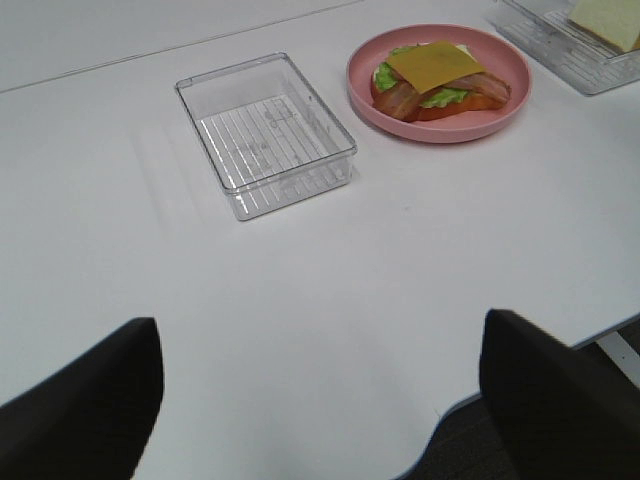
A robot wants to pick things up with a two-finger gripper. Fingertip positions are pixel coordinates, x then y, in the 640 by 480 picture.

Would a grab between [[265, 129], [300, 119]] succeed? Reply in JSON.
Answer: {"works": false, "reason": "misses"}

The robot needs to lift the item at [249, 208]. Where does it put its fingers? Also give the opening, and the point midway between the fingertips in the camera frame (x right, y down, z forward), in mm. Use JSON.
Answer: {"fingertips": [[286, 112], [326, 97]], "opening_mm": 51, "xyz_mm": [-13, -127, 550]}

